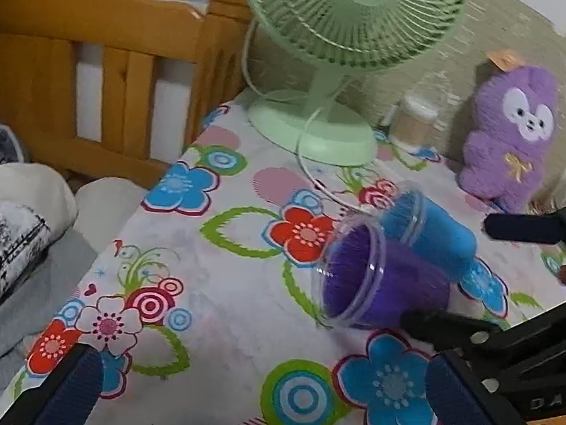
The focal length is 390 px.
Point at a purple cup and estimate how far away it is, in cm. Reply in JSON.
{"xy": [372, 278], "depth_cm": 22.5}
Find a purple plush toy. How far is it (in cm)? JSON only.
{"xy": [515, 104], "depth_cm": 42.1}
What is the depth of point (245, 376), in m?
0.221
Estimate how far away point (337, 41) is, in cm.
32.2
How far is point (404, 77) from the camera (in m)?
0.508
